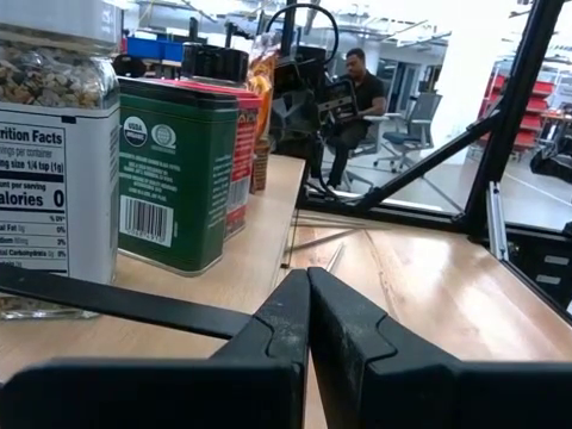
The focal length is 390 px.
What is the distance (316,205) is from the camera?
77.8 cm

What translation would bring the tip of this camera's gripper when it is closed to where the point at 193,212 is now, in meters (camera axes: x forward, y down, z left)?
(0.068, -0.021, 0.049)

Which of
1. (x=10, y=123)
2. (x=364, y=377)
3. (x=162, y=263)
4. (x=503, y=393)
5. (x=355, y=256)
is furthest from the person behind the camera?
(x=355, y=256)

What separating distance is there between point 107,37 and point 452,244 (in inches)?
27.60

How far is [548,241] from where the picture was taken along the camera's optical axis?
78.3 cm

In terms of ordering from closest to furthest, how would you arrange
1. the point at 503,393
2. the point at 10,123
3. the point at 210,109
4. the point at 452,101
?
the point at 503,393, the point at 10,123, the point at 210,109, the point at 452,101

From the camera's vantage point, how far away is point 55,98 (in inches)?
4.46

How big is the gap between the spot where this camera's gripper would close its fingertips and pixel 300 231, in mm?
544

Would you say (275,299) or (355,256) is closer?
(275,299)

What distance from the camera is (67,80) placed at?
0.114 metres

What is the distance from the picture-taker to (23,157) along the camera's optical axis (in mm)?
115

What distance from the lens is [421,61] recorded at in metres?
4.256

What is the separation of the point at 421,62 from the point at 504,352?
174.27 inches

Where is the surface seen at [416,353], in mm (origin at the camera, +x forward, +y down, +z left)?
(60, 22, -20)

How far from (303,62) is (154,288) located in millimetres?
497

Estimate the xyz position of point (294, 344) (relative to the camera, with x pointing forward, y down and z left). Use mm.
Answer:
(63, 22, -1)

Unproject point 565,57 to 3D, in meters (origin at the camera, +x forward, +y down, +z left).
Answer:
(4.204, -1.680, -2.991)

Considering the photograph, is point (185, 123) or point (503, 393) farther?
point (185, 123)

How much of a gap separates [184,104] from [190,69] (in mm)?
118

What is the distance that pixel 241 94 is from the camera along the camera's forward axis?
7.59 inches

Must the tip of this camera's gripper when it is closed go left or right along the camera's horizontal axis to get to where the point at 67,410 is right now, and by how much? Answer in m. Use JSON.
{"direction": "left", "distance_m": 0.027}

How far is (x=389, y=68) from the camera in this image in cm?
429.8

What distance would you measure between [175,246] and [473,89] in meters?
4.843

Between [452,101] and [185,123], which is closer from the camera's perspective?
[185,123]

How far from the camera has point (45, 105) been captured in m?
0.113

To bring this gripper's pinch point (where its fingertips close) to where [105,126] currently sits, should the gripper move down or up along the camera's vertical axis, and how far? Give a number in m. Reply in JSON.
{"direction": "up", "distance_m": 0.049}

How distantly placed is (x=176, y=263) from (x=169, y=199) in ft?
0.106
